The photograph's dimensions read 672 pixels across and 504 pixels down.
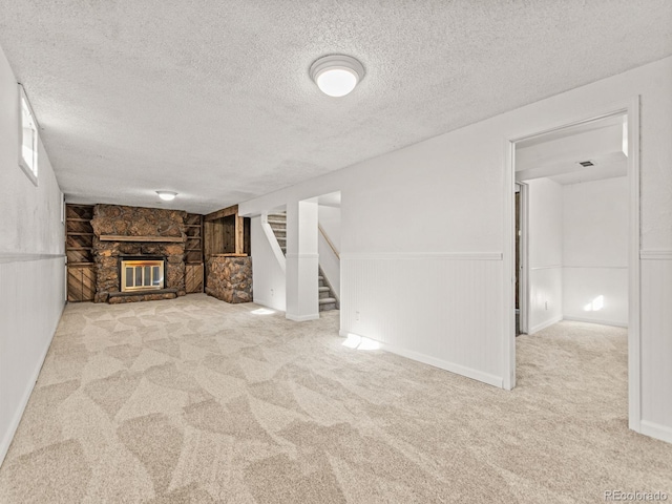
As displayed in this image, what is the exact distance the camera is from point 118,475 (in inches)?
60.0

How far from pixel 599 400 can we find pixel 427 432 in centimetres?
141

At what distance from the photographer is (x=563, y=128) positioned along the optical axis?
232cm

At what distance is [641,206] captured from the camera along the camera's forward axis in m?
1.94

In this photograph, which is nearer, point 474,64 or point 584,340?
point 474,64

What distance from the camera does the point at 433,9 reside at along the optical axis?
1490mm

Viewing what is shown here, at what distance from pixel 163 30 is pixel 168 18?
0.35ft

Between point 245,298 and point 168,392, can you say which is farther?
point 245,298

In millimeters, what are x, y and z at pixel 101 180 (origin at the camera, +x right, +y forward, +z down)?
(-3522, 4867, -1080)

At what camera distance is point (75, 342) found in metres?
3.83

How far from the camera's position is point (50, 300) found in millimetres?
4062

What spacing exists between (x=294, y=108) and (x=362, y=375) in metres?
2.25

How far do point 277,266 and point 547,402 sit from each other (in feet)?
15.9

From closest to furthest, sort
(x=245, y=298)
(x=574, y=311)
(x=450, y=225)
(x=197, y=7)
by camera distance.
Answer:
1. (x=197, y=7)
2. (x=450, y=225)
3. (x=574, y=311)
4. (x=245, y=298)

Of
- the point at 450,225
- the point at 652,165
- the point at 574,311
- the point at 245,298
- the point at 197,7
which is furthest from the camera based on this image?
the point at 245,298

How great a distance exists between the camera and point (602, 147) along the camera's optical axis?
277cm

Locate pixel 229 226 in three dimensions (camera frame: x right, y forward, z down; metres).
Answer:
(-3.05, 9.27, -0.74)

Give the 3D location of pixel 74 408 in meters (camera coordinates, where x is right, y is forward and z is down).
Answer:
(-1.75, 2.17, 1.05)

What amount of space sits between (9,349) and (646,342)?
3772mm

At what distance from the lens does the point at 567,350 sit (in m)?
3.52

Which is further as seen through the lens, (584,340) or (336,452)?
(584,340)

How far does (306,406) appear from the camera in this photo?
2.21 meters

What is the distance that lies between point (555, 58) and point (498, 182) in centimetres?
93
